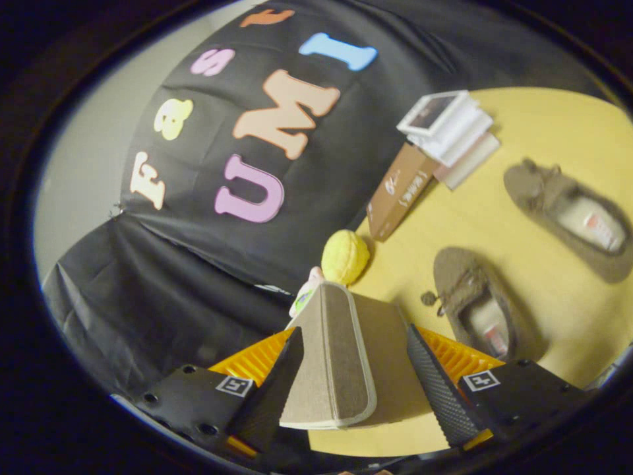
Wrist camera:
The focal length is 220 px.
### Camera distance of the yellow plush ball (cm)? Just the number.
55.8

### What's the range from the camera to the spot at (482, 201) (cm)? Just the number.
29.8

